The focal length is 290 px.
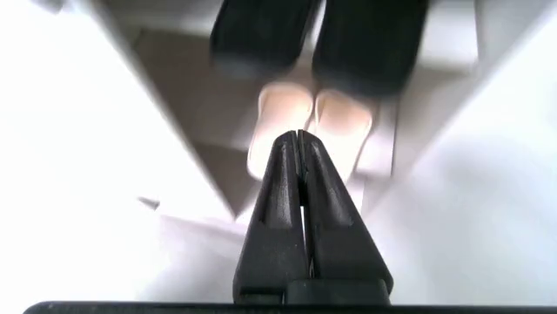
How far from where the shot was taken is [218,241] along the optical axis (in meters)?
0.723

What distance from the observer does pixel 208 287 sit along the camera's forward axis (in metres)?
0.699

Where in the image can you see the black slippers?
(331, 35)

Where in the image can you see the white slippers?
(322, 118)

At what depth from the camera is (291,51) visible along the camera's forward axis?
0.853 ft

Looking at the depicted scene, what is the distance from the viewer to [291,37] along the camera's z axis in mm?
265

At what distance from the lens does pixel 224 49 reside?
0.273m
